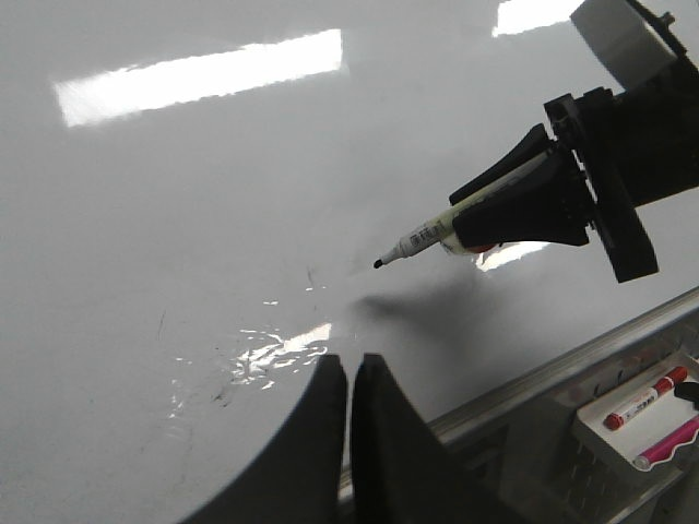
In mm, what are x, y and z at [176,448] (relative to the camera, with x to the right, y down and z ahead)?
(-101, 121, 315)

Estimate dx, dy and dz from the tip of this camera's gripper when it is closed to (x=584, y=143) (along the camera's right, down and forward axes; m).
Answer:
(0.119, -0.082, 0.157)

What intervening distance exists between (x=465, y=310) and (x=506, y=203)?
0.140 metres

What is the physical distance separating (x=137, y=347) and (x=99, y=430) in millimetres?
48

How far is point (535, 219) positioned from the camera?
296mm

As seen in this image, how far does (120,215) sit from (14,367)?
0.100m

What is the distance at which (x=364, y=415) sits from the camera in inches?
3.52

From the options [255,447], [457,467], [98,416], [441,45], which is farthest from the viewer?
[441,45]

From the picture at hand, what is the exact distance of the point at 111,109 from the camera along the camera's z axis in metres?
0.342

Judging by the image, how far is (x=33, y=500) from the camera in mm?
282

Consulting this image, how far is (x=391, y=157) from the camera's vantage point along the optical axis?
1.386 ft

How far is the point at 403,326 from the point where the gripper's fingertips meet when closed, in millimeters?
280

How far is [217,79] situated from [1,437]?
9.89 inches

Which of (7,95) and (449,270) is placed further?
(449,270)

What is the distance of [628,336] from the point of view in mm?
469

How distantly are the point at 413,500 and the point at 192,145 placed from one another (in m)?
0.329

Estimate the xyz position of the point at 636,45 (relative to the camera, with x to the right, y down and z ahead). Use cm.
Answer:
(12.2, -8.3, 23.2)

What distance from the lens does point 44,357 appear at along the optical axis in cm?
29.9

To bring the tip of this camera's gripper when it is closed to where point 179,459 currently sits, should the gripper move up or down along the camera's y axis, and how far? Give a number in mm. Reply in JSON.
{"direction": "down", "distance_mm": 94}

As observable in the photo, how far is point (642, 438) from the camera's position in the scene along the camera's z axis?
1.836 ft

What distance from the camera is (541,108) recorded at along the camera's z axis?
1.638 ft

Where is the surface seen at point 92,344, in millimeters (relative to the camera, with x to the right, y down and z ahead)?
(-147, 60, 310)

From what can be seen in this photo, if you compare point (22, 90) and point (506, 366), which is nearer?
point (22, 90)

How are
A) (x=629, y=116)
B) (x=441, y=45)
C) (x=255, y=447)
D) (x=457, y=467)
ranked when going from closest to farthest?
(x=457, y=467), (x=629, y=116), (x=255, y=447), (x=441, y=45)

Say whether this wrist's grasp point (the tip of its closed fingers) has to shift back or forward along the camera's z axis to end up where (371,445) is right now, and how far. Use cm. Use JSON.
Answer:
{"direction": "back", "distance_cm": 3.6}

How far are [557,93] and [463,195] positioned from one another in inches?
9.72

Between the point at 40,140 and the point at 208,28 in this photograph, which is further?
the point at 208,28
